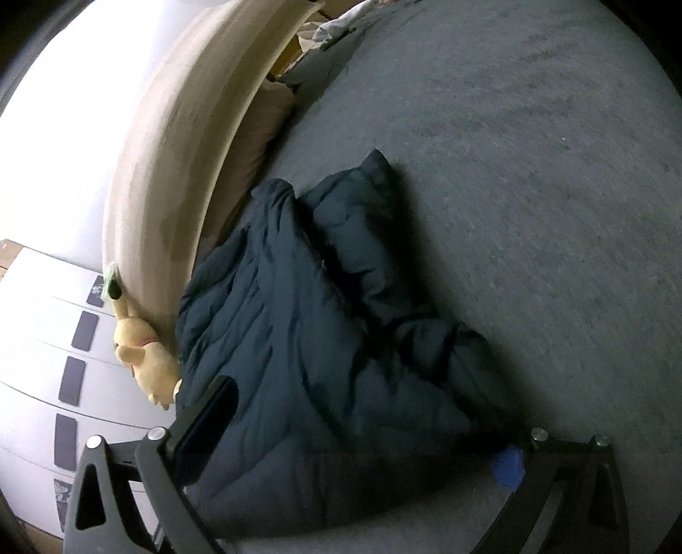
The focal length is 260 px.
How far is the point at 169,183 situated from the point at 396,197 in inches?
17.45

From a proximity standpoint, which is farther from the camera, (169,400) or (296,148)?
(169,400)

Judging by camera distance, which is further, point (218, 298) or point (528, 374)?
point (218, 298)

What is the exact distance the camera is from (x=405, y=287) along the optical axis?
0.126 meters

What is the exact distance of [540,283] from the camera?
0.262 ft

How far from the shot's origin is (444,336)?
10.3 centimetres

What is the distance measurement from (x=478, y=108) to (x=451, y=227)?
8.9cm

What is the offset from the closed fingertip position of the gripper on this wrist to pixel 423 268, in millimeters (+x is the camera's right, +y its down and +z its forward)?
(41, -50, 1)

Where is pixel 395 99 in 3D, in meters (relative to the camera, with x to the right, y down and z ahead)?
(0.048, -0.180, 0.186)

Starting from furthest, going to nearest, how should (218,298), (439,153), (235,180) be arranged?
(235,180), (218,298), (439,153)

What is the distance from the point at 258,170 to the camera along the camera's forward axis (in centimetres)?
48.3

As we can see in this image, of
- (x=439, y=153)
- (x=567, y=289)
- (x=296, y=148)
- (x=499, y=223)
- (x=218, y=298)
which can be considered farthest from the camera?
(x=296, y=148)

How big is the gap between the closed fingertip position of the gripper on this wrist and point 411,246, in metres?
0.074

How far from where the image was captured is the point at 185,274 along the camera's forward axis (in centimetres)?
51.7

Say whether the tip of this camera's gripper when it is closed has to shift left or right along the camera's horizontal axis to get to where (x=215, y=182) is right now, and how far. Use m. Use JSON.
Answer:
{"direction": "left", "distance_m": 0.248}

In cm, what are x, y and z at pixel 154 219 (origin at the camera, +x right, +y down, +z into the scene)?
(-38.0, -15.2, 40.5)

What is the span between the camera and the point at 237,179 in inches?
18.01

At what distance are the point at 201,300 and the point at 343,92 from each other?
1.081 ft

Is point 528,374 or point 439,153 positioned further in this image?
point 439,153

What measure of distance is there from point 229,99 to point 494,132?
412 mm

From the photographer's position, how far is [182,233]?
450 mm

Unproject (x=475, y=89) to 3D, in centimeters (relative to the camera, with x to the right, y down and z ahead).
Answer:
(8.9, -13.9, 11.7)

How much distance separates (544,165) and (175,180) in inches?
20.46

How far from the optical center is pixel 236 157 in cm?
42.6

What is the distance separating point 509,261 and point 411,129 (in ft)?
0.430

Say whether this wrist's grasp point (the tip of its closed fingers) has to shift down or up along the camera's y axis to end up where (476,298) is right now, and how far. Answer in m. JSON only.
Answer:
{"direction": "up", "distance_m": 0.035}

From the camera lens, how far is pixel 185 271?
512 mm
